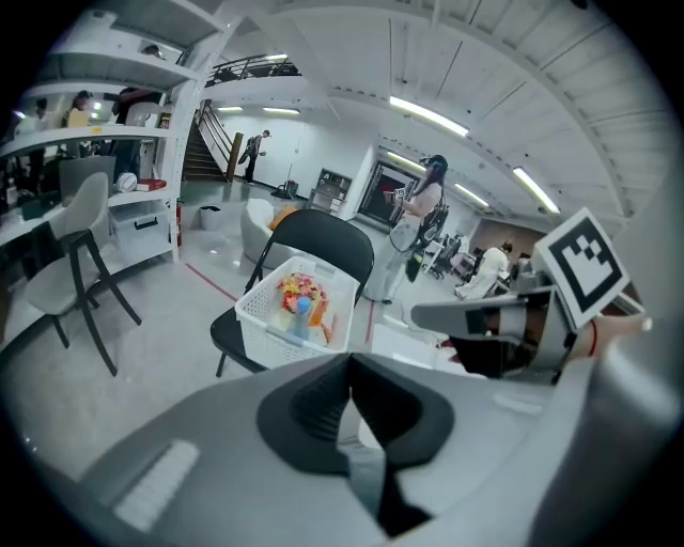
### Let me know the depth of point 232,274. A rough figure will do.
Approx. 123 cm.

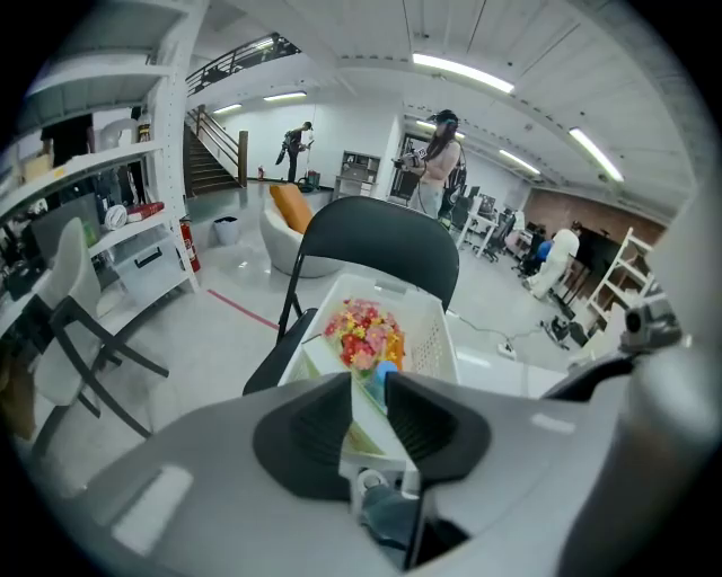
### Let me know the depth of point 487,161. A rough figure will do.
Approx. 381 cm.

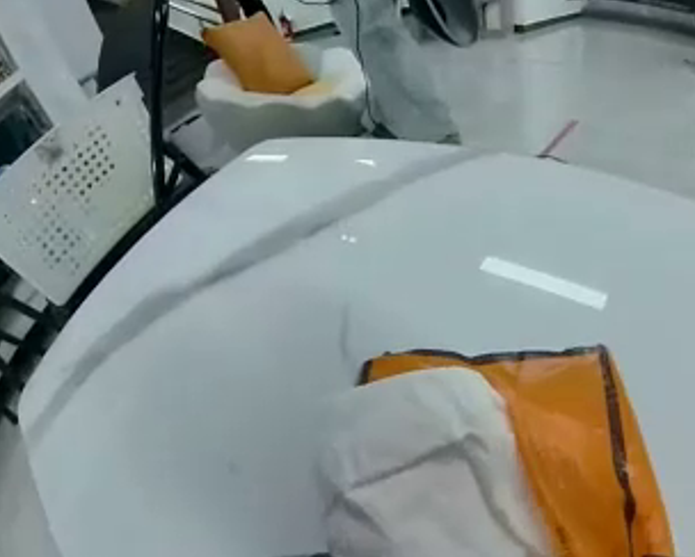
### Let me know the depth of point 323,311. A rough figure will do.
Approx. 24 cm.

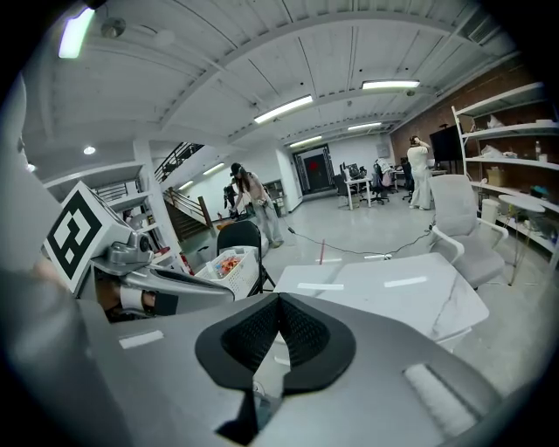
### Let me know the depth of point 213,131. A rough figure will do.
Approx. 271 cm.

